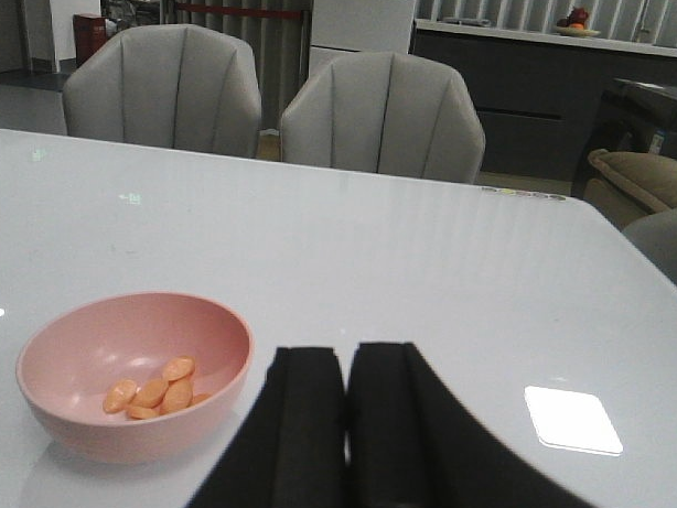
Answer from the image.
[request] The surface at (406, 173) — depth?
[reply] About 137.8 centimeters.
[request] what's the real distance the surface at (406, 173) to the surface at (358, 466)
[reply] About 132.4 centimeters.
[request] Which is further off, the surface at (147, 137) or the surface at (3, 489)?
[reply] The surface at (147, 137).
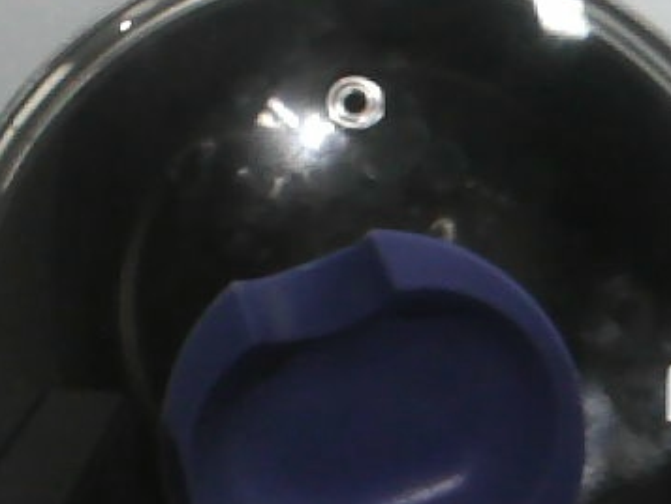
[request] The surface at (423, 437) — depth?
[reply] About 13.6 centimeters.
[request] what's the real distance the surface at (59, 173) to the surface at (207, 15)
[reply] About 4.2 centimeters.
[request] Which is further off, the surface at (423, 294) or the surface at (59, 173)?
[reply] The surface at (59, 173).
